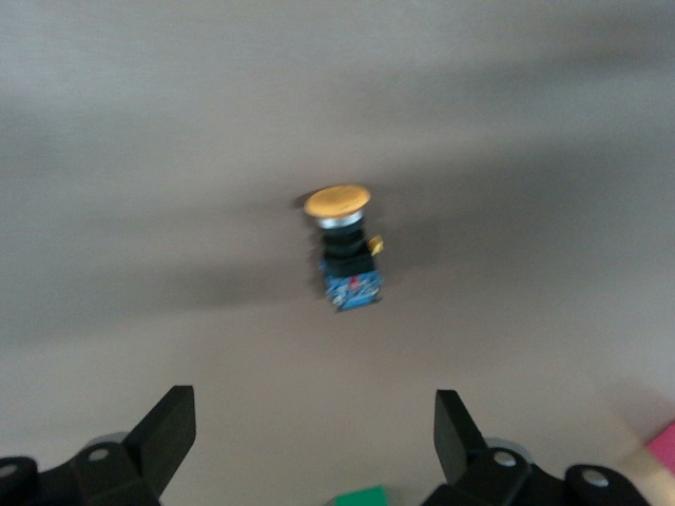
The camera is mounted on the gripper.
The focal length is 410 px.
The direct distance between the button located at 342,247 and pixel 605,474 works out to 18.6 centimeters.
The direct distance between pixel 262,147 and pixel 312,80 works out to 5.0 centimeters.
The direct distance between pixel 208,99 and pixel 302,112 works out to 5.5 centimeters.
The direct distance between pixel 219,471 and pixel 451,378 works out to 22.0 centimeters.
Comparing how far the button located at 342,247 and pixel 605,474 are from the camera, the nearer is pixel 605,474.
Of pixel 219,471 and pixel 262,147, the shallower in depth is pixel 262,147.
Judging by eye, pixel 451,378 is 35.5 centimeters from the camera.
The camera sees pixel 208,99 at a depth of 23.6 centimeters.
